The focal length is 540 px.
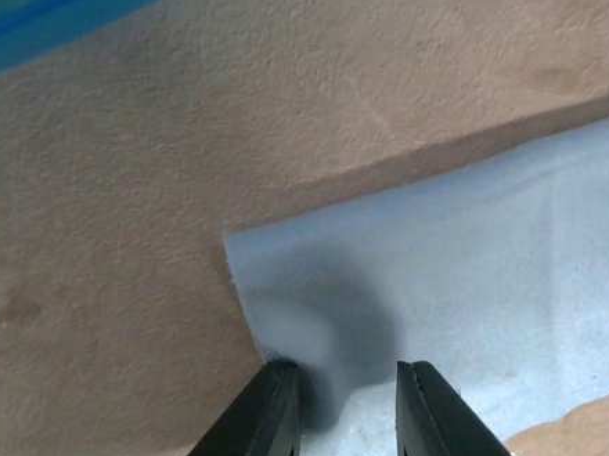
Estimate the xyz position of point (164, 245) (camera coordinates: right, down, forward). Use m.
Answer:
(-0.021, 0.003, 0.084)

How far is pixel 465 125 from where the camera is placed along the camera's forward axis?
9.0 centimetres

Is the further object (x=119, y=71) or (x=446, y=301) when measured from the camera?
(x=446, y=301)

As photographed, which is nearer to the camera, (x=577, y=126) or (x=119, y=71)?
(x=119, y=71)

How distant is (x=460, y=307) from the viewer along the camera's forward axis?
0.102 metres

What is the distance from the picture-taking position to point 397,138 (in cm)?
8.7

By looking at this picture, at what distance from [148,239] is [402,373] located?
0.046 meters

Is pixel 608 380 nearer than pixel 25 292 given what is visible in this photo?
No

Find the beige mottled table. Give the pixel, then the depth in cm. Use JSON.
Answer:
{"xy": [450, 44], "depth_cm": 8.4}

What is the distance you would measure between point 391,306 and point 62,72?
64 mm

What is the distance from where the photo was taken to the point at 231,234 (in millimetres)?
86

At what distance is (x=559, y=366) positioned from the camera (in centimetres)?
11.5

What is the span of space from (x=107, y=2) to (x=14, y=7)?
0.43 inches

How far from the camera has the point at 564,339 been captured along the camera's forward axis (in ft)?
0.368

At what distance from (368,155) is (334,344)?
3.4 centimetres

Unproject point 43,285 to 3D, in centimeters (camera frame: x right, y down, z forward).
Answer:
(-3.8, 0.8, 8.2)

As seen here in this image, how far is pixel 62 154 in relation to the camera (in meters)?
0.076

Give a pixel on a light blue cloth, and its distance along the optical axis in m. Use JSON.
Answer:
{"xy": [561, 253], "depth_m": 0.104}

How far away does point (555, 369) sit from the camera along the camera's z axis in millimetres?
115
